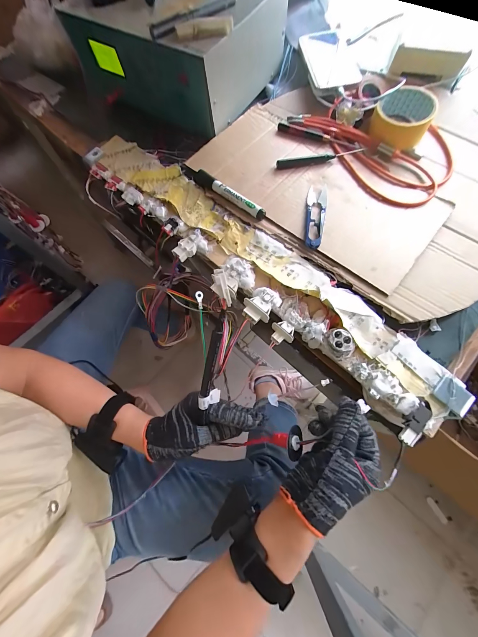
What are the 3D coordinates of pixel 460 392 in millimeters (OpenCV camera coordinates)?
(256, 85, 291)

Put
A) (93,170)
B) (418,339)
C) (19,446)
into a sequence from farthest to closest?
(93,170) → (418,339) → (19,446)

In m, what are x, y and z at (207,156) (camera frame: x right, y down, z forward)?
(-0.055, -0.284, 0.425)

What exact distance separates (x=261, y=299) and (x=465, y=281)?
0.279 meters

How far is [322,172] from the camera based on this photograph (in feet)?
1.335

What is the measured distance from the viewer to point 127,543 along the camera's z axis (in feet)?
1.377

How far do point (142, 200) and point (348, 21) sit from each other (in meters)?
0.602

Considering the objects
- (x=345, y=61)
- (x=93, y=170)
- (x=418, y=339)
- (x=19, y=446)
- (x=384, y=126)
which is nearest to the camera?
(x=19, y=446)

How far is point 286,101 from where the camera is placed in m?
0.509

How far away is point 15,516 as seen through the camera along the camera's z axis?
0.635ft

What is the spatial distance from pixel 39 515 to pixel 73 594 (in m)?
0.076

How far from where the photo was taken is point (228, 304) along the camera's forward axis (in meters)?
0.363

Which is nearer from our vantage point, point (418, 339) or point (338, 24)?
point (418, 339)

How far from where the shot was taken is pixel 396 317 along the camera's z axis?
320mm

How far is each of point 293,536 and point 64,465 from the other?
0.801 ft

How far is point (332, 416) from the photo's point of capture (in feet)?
0.908

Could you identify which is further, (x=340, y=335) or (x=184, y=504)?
(x=184, y=504)

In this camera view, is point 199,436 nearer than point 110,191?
Yes

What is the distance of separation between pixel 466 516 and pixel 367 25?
1.453m

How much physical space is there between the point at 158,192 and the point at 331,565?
109.7cm

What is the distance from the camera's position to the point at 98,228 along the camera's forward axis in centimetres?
139.2

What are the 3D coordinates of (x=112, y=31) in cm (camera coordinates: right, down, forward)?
(-21.3, -48.4, 40.3)

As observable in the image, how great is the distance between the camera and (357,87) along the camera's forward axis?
1.406 ft
